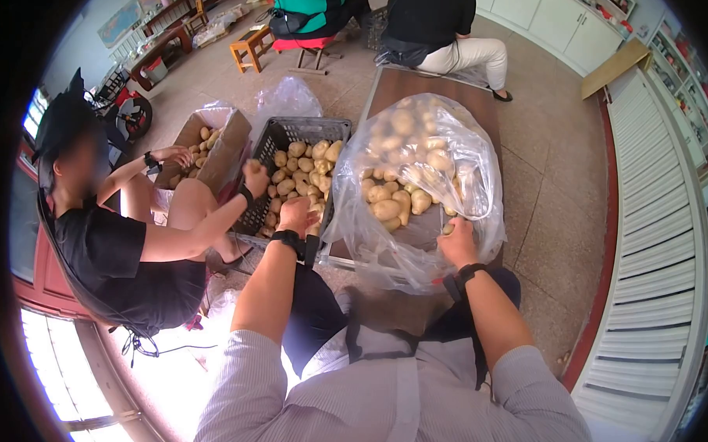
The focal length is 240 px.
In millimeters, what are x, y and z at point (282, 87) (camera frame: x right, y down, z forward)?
(-424, -765, 1184)

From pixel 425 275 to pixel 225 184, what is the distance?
2.576 ft

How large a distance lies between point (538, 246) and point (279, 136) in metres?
1.307

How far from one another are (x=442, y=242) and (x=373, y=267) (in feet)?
0.607

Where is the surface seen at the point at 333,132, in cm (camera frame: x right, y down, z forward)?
(-8.3, -34.7, 89.4)

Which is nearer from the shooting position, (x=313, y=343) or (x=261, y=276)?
(x=261, y=276)

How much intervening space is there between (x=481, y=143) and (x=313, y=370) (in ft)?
2.336

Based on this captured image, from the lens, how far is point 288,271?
43.8 cm

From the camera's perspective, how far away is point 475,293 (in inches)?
16.68

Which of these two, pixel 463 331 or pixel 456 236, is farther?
pixel 463 331

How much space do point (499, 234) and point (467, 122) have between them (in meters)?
0.426

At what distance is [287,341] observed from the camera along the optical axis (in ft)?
1.483

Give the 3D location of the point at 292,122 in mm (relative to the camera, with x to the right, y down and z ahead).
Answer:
(-244, -384, 864)

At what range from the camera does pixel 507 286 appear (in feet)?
1.674

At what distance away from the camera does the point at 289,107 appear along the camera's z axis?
1.099 metres

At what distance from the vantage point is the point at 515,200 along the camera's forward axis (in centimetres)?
100.6

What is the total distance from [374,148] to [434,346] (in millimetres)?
569

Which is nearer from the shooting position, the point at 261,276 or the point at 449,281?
the point at 261,276

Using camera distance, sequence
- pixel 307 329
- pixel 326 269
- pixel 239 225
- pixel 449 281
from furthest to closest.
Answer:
1. pixel 326 269
2. pixel 239 225
3. pixel 449 281
4. pixel 307 329

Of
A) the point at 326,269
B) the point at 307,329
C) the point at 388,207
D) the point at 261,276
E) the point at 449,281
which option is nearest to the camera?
the point at 261,276

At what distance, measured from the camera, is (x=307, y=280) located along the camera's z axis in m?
0.485

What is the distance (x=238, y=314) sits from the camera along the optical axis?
0.340 meters

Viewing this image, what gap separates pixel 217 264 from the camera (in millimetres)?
952
